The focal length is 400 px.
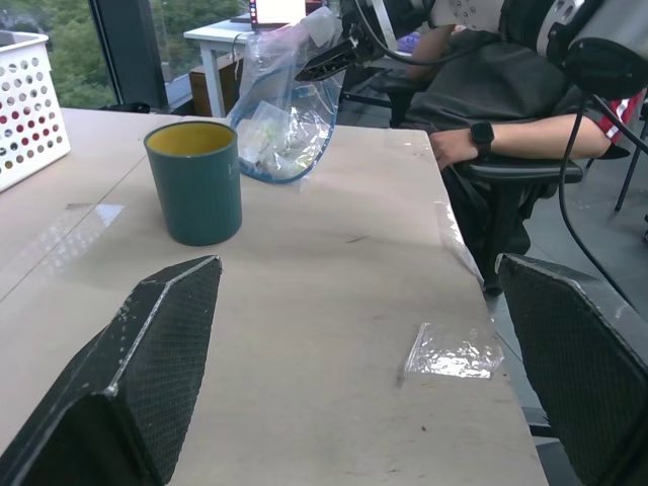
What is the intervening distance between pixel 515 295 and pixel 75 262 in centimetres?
37.2

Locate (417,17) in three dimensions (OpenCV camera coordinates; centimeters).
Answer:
(8.2, -20.3, 35.6)

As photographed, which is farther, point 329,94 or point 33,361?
point 329,94

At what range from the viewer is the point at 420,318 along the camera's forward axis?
0.310m

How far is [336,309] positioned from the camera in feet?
1.036

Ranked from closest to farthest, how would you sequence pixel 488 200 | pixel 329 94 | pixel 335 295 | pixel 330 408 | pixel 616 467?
pixel 616 467
pixel 330 408
pixel 335 295
pixel 329 94
pixel 488 200

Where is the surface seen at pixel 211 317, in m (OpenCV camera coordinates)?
(-0.027, 0.017, 0.094)

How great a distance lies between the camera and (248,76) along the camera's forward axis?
18.49 inches

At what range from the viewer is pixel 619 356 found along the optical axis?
0.061 meters

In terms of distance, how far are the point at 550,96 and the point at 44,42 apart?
34.88 inches

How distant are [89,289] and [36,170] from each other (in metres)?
0.244

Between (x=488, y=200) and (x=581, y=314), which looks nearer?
(x=581, y=314)

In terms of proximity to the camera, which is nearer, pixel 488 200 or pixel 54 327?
pixel 54 327

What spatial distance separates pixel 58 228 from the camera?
392 mm

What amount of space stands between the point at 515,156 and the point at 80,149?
2.501 ft

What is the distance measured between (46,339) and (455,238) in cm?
35.8

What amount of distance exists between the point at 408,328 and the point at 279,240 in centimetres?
15.3

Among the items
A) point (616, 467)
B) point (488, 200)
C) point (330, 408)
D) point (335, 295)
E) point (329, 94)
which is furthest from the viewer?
point (488, 200)

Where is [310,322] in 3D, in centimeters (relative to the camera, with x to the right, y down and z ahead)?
(-1.1, 5.8, 30.4)

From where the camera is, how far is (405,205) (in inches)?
17.88

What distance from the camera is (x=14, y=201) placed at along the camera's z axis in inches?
16.82

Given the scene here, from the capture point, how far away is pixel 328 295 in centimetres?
32.9

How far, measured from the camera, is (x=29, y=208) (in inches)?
16.52
